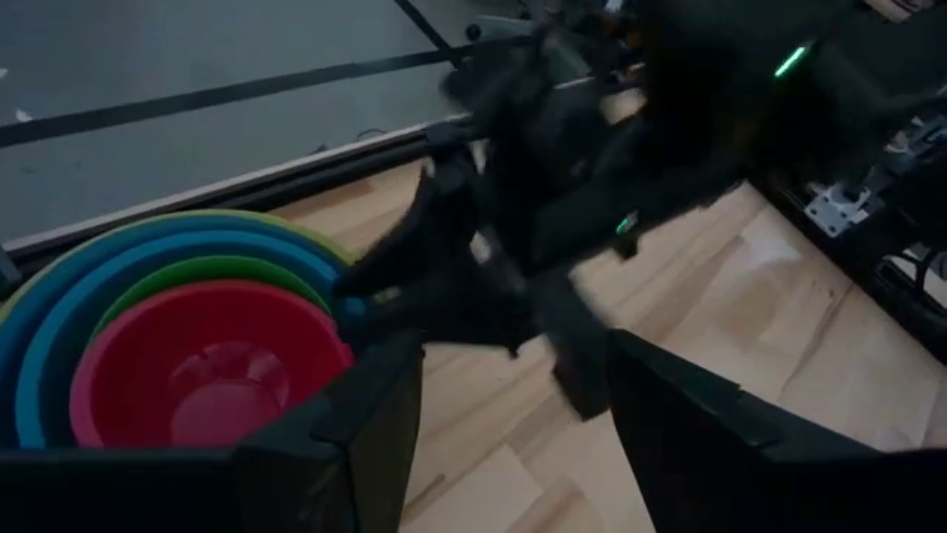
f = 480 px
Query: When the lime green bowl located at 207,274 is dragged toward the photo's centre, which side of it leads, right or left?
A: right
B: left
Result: A
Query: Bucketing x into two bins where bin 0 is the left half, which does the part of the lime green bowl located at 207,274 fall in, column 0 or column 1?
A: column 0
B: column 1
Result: A
